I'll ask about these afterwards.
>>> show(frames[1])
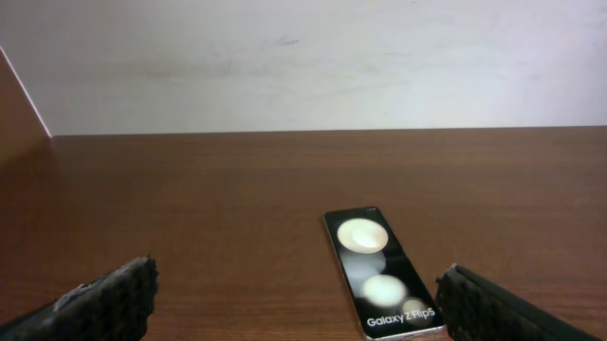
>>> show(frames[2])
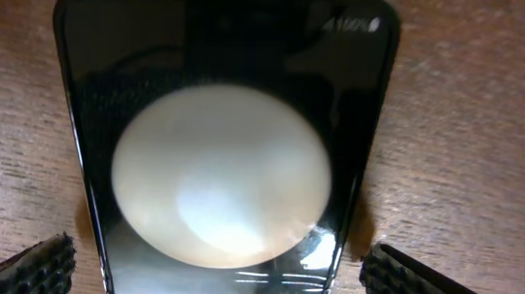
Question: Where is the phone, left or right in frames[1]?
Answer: Right

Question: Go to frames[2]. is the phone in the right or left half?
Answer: Left

